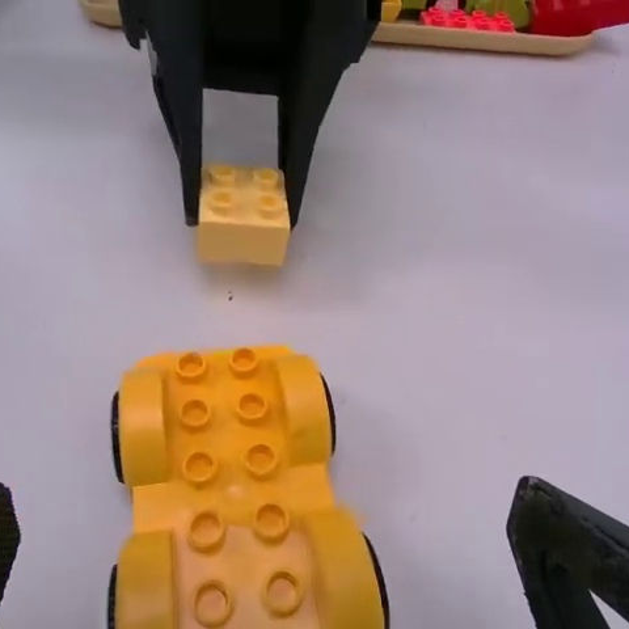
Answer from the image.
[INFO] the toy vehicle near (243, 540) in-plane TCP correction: Left by 0.4cm, down by 2.8cm.
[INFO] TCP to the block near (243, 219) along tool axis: 10.6cm.
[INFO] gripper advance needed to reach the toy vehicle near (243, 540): 1.7cm.
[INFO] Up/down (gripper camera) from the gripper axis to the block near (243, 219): Up.
